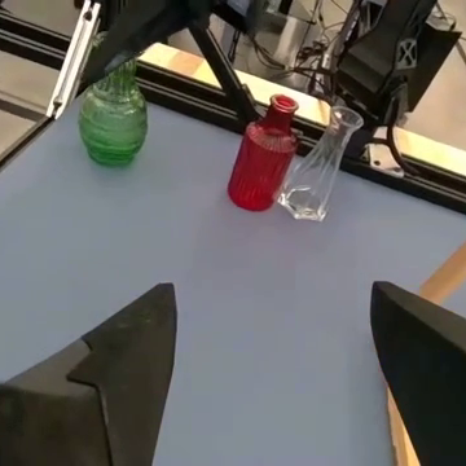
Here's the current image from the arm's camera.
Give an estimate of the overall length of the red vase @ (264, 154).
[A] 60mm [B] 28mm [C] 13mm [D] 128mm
D
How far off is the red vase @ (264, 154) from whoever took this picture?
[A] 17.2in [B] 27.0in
A
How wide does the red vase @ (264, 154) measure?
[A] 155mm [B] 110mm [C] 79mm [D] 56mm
D
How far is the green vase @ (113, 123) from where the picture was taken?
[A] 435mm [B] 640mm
A
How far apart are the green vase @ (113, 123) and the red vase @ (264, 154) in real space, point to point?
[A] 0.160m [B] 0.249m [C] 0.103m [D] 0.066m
A
